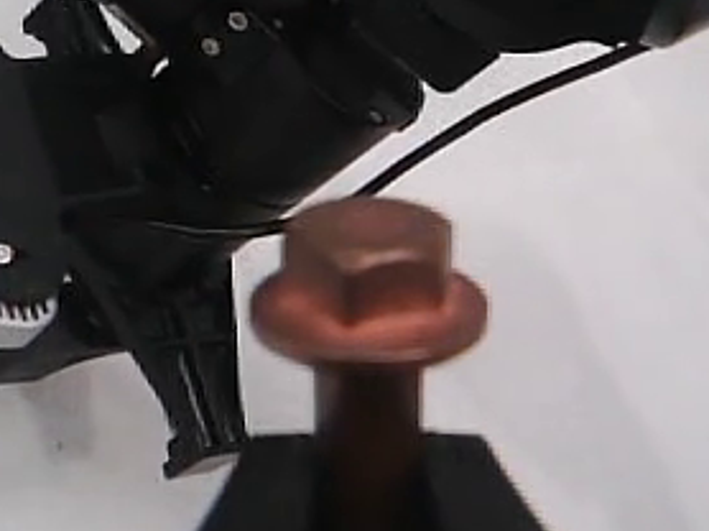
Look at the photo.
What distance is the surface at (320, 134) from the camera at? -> 30.8 cm.
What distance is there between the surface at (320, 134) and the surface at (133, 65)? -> I get 5.3 cm.
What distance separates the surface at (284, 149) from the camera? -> Somewhere near 31.2 cm.
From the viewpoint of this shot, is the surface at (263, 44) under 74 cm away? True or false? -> True.
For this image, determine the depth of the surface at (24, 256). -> 28.9 cm.
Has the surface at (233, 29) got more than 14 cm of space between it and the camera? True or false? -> True.
